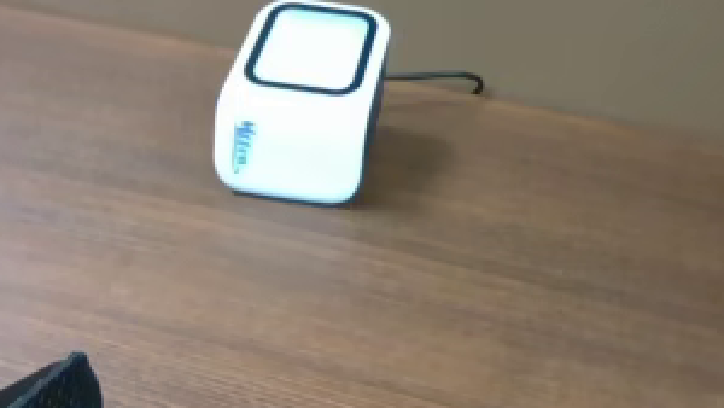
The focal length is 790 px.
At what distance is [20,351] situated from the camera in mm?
374

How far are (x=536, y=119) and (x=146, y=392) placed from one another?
14.19 inches

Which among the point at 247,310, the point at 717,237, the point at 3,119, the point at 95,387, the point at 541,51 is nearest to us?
the point at 95,387

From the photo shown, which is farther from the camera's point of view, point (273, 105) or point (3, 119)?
point (3, 119)

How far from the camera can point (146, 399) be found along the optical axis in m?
0.352

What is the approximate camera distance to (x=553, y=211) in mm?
490

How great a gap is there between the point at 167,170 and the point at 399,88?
0.209 metres

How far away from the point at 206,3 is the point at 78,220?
0.282 meters

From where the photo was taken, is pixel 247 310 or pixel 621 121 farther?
pixel 621 121

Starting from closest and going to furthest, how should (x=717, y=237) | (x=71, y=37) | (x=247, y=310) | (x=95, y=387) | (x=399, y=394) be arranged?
(x=95, y=387)
(x=399, y=394)
(x=247, y=310)
(x=717, y=237)
(x=71, y=37)

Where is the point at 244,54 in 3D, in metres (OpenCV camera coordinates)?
(-0.071, -0.094, 0.494)

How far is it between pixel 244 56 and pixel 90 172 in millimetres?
116

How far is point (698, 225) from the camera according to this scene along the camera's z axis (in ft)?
1.573

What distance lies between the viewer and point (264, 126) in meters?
0.464

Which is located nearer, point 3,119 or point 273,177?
point 273,177

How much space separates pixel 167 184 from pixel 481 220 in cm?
19.1

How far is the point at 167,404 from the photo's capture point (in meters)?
0.350

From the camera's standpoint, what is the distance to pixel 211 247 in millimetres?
445

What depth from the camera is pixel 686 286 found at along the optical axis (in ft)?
1.405

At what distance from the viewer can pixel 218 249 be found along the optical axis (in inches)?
17.44

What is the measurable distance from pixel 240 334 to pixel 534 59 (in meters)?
0.337

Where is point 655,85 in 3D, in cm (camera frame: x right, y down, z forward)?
(22.9, -9.1, 58.2)

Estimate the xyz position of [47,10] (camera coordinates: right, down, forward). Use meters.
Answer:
(-0.279, -0.175, 0.733)
